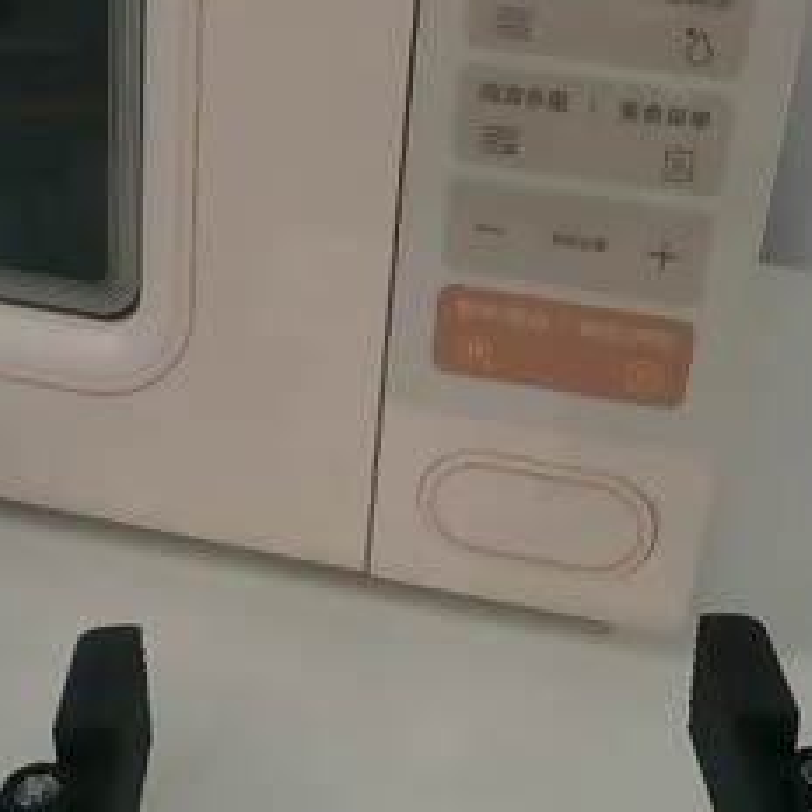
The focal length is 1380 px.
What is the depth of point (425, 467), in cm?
33.9
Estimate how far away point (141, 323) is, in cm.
34.6
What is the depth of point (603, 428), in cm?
32.4
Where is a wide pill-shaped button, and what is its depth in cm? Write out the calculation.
Location: (540, 512)
Edges: (418, 492), (656, 532)
Apparent size = sqrt((656 - 418)**2 + (532 - 492)**2) = 241 px
Actual size ~ 5.8 cm
Distance = focal length * actual size / apparent size = 1380 * 5.8 / 241 = 33.2 cm
